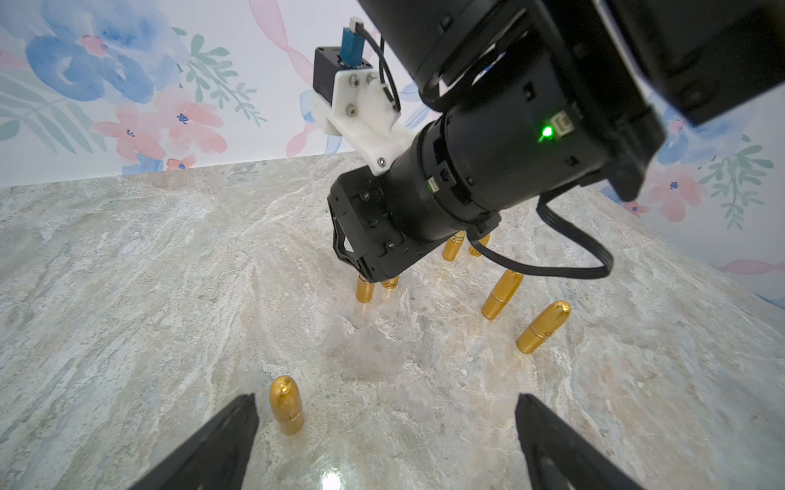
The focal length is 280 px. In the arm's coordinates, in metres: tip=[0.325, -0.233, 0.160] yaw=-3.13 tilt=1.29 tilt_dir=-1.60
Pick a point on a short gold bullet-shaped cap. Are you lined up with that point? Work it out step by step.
Short gold bullet-shaped cap: at (287, 406)
Going straight down, the gripper lands at: (357, 486)
Offset right in the picture ≈ -0.050 m
Offset up in the picture ≈ 0.026 m
Picture right, in the arm's axes = (cos(yaw), sin(yaw)) = (cos(-3.13), sin(-3.13)) = (-1.000, -0.012)
Picture up, in the arm's axes = (-sin(yaw), cos(yaw)) = (0.012, -1.000)
Move = offset right × picture right + offset up × picture up = -0.050 × (-1.000, -0.012) + 0.026 × (0.012, -1.000) = (0.050, -0.025) m
New position = tip + move = (0.325, -0.233) + (0.050, -0.025) = (0.375, -0.258) m
Distance to move = √(0.050² + (-0.025)²) = 0.056 m
Lined up (within 0.02 m)? 0.056 ≥ 0.02, so no
